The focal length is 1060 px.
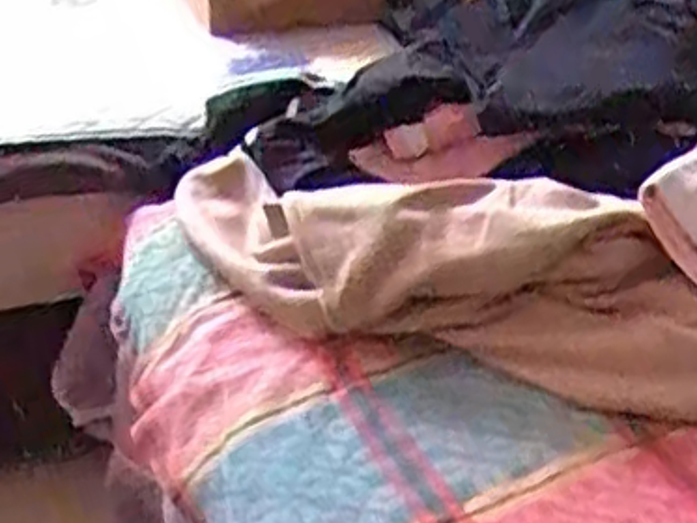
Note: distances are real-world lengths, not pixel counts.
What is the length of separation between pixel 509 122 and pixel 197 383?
1.242ft

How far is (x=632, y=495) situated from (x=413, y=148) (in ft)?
1.477

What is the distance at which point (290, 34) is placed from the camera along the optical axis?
4.886 ft

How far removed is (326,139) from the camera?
1009 millimetres

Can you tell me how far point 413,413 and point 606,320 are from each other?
0.156m

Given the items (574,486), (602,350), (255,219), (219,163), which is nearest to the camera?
(574,486)

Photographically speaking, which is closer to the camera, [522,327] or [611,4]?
[522,327]

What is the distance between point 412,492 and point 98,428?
2.328ft

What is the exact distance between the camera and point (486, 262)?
2.580 feet

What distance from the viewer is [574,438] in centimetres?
71.4

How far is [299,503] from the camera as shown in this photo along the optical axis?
71.7 centimetres

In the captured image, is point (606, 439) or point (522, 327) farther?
point (522, 327)

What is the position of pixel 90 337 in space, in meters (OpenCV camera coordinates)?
(-0.289, 0.085, 1.231)

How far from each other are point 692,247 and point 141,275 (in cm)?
51.4

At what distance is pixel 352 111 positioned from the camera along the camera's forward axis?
101.0 cm

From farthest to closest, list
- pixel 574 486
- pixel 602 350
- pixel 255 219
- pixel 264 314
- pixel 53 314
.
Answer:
pixel 53 314 > pixel 255 219 > pixel 264 314 > pixel 602 350 > pixel 574 486

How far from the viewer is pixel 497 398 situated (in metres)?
0.767

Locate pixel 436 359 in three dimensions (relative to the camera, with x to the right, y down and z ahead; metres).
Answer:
(0.067, 0.075, 0.814)

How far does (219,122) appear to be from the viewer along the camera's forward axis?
1201 mm

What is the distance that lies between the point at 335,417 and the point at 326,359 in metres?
0.059

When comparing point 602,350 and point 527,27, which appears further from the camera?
point 527,27

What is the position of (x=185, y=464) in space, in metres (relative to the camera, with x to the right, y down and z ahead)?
(-0.120, 0.151, 0.806)

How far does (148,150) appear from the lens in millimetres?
1197
